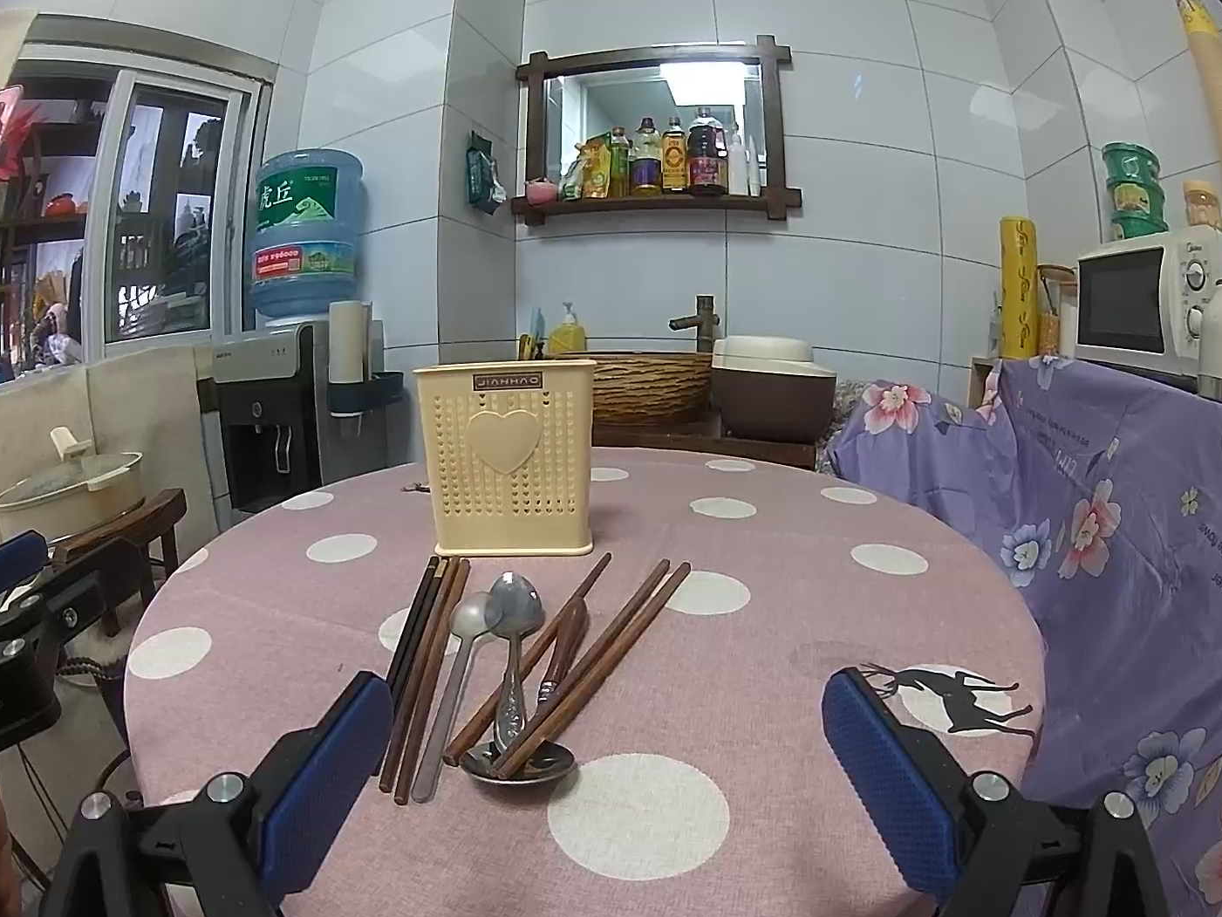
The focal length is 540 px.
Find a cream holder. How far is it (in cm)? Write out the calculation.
Location: (509, 464)
Edge pixels: (425, 459), (589, 456)
Size in the image = √((589 - 425)² + (459 - 456)²) = 164 px
Actual size ≈ 13.3 cm
Distance from the camera = focal length × actual size / size in the image = 540 × 13.3 / 164 = 43.8 cm
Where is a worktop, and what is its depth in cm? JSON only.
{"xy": [780, 656], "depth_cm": 29.8}
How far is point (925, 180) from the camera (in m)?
1.035
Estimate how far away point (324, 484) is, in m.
1.030
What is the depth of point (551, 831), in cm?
18.2
